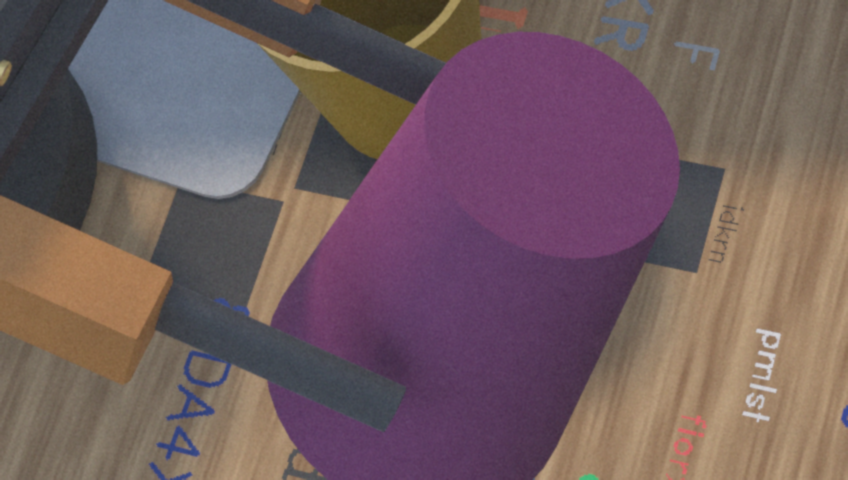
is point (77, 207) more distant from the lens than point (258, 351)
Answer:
Yep.
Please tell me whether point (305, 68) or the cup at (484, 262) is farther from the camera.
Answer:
Looks like point (305, 68).
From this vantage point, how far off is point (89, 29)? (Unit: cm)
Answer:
40 cm from the camera.
